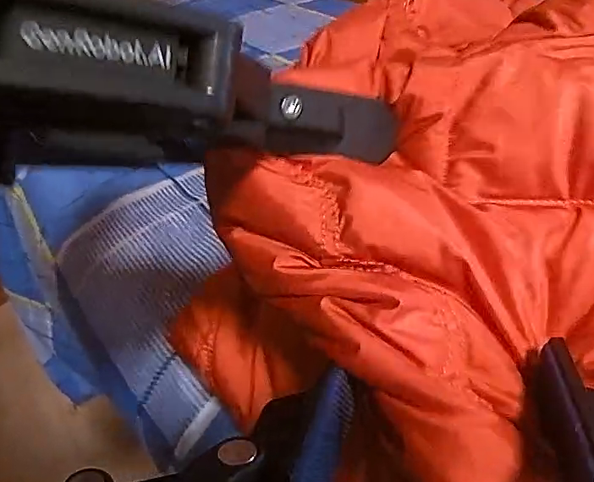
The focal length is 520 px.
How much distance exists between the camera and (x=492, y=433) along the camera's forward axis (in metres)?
0.099

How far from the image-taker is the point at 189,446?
0.260m

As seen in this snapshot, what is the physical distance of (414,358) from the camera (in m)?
0.108

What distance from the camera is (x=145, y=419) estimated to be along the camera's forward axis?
0.281m

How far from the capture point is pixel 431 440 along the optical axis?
0.103 meters

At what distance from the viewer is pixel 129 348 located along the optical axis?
0.304 m

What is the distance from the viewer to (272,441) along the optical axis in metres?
0.092
